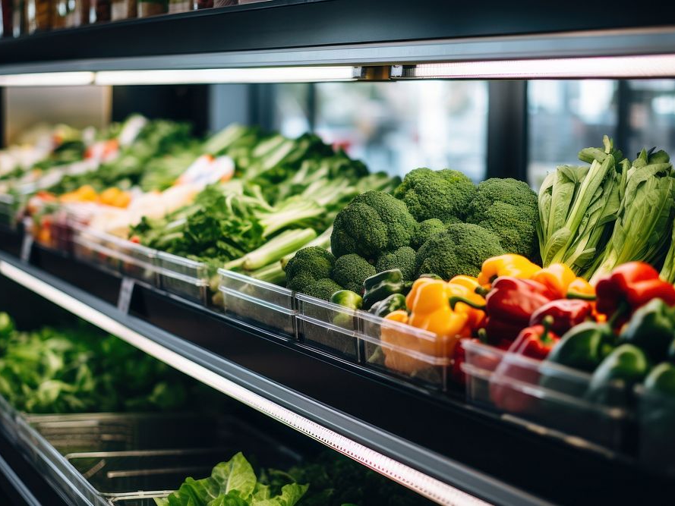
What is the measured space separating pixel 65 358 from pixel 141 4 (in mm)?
1945

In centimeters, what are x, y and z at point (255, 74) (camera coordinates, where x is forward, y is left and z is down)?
(191, 19, -41)

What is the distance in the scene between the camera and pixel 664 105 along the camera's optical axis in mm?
7852

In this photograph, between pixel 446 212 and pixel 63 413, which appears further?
pixel 63 413

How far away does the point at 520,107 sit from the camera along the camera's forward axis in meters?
3.11

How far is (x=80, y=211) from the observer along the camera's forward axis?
332 centimetres

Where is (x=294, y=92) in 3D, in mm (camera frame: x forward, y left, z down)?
(10741, 551, -2087)

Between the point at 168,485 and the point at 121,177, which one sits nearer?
the point at 168,485

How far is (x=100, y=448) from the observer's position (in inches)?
109

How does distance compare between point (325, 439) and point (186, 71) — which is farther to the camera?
point (186, 71)

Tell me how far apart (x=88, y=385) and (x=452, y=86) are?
25.5 ft

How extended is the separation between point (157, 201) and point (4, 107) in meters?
2.71

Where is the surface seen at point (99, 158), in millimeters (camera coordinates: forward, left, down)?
(4799, 1381, -545)

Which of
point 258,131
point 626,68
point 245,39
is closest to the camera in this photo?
point 626,68

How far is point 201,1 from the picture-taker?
211 centimetres

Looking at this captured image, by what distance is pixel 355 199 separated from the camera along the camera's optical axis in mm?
1966

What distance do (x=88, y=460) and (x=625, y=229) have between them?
1.81 metres

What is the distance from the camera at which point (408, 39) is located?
1389 millimetres

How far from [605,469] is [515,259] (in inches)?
24.6

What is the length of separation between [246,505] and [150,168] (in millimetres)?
2465

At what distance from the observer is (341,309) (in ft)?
5.21

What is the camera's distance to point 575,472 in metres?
1.08

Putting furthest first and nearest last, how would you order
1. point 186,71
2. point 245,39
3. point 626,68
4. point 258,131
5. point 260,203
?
point 258,131
point 260,203
point 186,71
point 245,39
point 626,68
